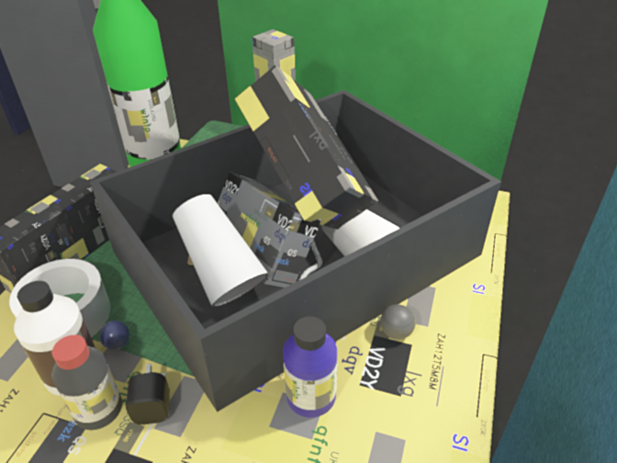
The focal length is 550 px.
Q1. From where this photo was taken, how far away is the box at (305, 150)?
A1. The box at (305, 150) appears at a camera distance of 613 millimeters.

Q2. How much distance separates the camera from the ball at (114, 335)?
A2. Measured from the camera, the ball at (114, 335) is 606 millimeters away.

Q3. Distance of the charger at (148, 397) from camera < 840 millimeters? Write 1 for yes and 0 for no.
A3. 1

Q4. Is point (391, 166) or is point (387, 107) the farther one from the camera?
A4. Between point (391, 166) and point (387, 107), the one lying at greater depth is point (387, 107).

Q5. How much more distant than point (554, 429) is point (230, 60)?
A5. The extra depth of point (230, 60) over point (554, 429) is 383 millimeters.

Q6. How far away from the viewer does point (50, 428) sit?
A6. Point (50, 428) appears at a camera distance of 553 millimeters.

